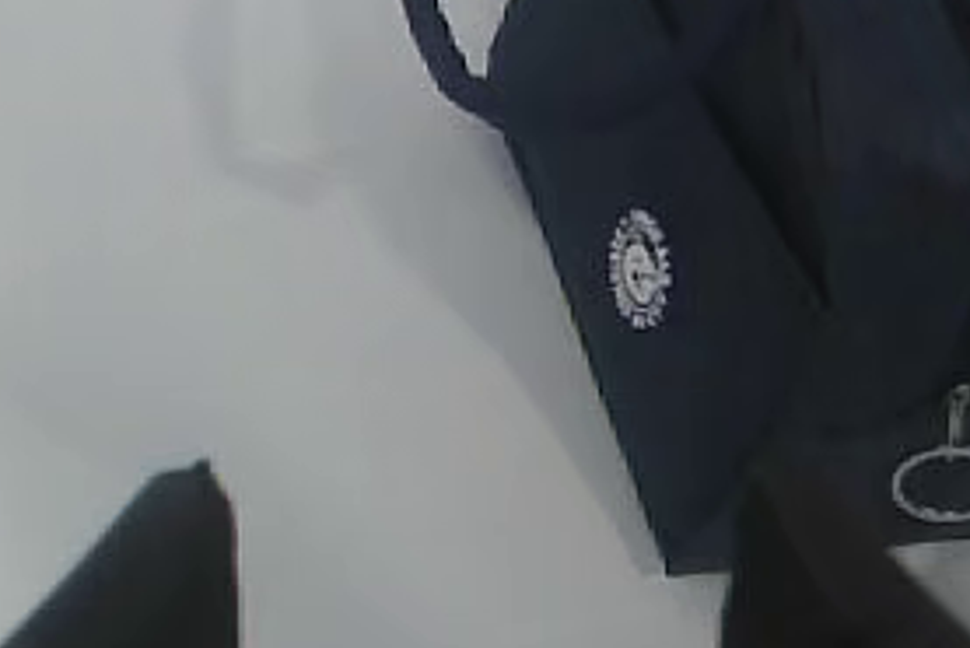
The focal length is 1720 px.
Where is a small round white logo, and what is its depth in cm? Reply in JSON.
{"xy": [642, 271], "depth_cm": 48.7}
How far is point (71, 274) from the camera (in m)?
0.560
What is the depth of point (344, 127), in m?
0.612
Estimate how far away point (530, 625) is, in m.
0.485
